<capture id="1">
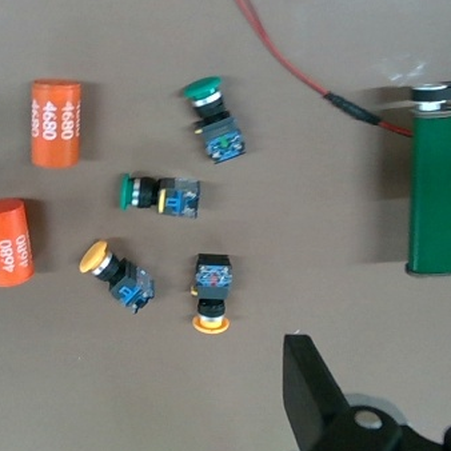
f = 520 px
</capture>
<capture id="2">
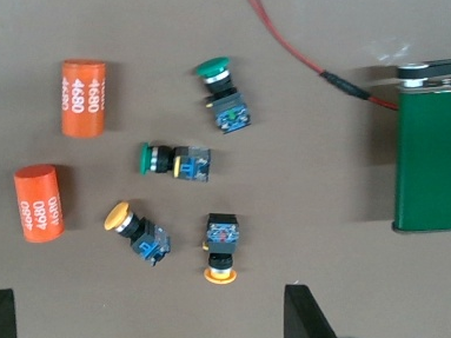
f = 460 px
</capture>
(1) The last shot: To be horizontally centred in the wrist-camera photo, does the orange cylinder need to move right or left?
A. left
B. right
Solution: B. right
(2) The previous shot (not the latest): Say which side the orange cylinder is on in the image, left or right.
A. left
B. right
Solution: A. left
